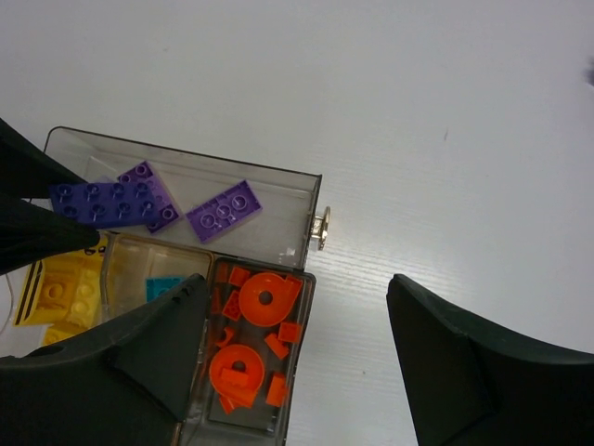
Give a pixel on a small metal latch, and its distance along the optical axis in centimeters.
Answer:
(321, 229), 31.5 centimeters

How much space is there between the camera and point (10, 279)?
0.337 m

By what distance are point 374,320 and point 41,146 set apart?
0.363 meters

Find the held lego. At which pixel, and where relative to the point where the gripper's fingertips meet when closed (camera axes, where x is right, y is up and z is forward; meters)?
(97, 200), offset (-0.132, 0.040, 0.089)

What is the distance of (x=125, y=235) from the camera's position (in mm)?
285

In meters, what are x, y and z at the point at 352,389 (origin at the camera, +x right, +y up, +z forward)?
(0.047, -0.153, 0.338)

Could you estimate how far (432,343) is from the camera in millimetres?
99

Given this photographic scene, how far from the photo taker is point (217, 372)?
1.046ft

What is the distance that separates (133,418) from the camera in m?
0.082

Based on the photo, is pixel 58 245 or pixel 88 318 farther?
pixel 88 318

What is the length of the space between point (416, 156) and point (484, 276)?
0.441ft

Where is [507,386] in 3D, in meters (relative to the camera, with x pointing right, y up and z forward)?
(0.036, -0.028, 0.064)

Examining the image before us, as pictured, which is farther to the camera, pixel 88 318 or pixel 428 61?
pixel 428 61

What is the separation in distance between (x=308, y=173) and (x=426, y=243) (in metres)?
0.134

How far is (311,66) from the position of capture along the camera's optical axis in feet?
1.212

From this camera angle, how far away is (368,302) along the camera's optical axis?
1.139ft

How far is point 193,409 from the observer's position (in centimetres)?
32.6

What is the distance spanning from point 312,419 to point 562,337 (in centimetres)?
25.4
